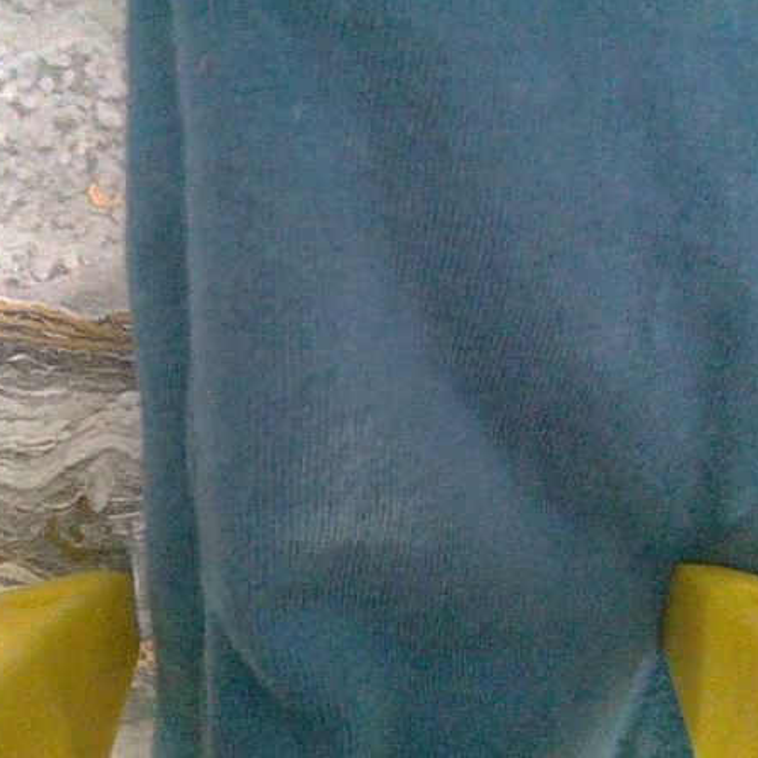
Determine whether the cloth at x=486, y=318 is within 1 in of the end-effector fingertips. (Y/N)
N
